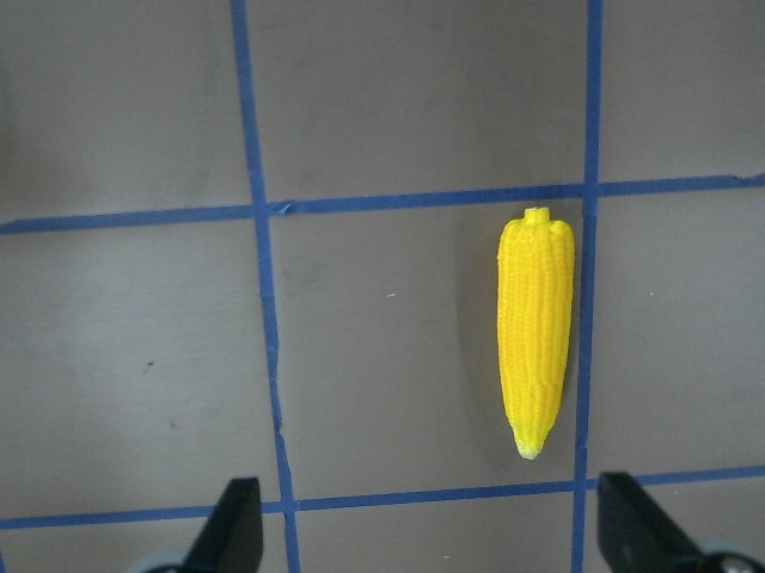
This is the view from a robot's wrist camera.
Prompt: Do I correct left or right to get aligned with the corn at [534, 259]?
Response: right

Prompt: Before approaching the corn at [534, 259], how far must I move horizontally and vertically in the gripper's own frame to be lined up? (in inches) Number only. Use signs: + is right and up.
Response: 3.3, 2.2

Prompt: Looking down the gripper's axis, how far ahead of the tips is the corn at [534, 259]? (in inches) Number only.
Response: 8.1

